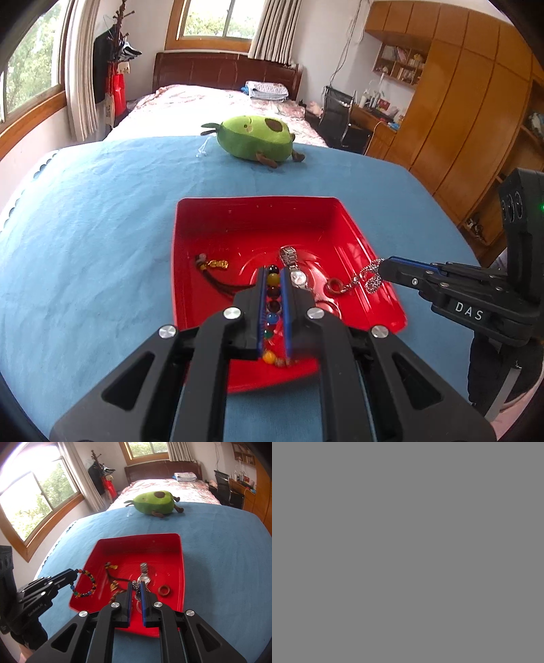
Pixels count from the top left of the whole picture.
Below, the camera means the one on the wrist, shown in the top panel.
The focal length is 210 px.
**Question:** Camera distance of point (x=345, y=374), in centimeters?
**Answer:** 4.7 cm.

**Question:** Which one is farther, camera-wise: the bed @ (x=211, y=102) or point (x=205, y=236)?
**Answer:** The bed @ (x=211, y=102).

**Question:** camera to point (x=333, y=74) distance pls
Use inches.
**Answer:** 87.4 in.

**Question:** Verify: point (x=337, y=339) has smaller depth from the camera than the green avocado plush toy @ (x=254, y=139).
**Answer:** Yep.

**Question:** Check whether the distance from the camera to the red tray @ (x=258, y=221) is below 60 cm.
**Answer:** Yep.

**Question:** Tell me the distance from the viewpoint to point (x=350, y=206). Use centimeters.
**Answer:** 43.3 cm.

